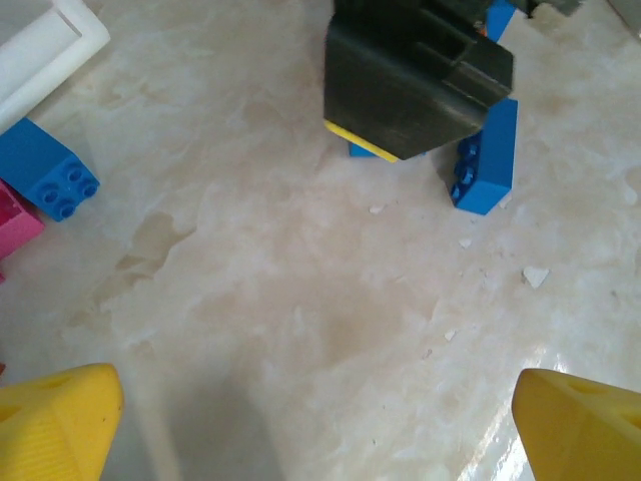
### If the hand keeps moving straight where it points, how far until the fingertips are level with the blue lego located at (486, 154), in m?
0.14 meters.

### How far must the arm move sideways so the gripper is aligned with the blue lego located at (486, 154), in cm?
Maybe 9 centimeters to the right.

